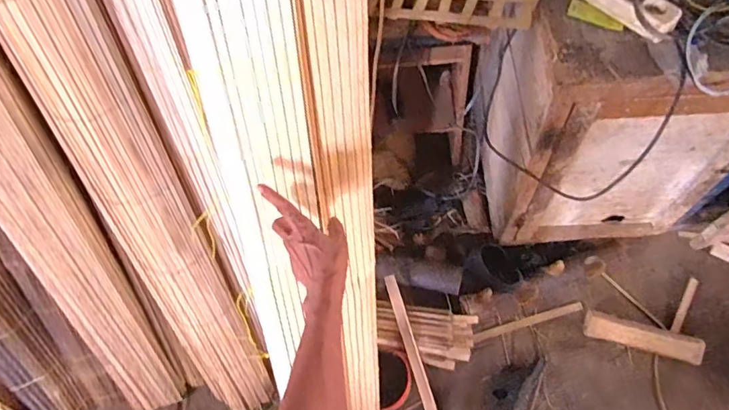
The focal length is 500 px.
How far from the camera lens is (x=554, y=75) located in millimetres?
803

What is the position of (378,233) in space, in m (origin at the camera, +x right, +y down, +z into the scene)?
(0.050, 0.081, 1.445)

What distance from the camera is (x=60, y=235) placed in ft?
3.326

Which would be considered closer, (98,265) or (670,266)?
(98,265)

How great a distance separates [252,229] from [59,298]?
0.583 meters

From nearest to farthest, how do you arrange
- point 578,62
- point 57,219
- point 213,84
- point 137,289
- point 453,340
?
1. point 213,84
2. point 578,62
3. point 57,219
4. point 137,289
5. point 453,340

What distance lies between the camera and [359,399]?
1.099 meters

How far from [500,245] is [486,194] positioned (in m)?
0.193

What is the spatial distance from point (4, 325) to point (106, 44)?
715mm

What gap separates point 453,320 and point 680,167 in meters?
0.678

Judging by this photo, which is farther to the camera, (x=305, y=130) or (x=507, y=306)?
(x=507, y=306)

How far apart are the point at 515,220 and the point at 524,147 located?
0.961 feet

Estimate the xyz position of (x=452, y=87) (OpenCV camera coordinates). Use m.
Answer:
(0.253, -0.329, 1.384)

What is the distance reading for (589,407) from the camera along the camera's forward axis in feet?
4.203

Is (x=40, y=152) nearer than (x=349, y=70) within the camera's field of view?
No

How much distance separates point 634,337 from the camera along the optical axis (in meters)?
1.266

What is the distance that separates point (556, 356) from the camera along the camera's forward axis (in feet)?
4.372

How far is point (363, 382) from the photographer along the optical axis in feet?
3.538

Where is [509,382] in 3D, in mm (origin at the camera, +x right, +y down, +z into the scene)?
(404, 488, 1343)

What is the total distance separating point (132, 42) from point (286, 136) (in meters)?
0.334

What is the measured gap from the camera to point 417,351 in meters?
1.336

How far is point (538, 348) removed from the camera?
134.5cm

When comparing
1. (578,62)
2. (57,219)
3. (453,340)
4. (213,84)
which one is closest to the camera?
(213,84)
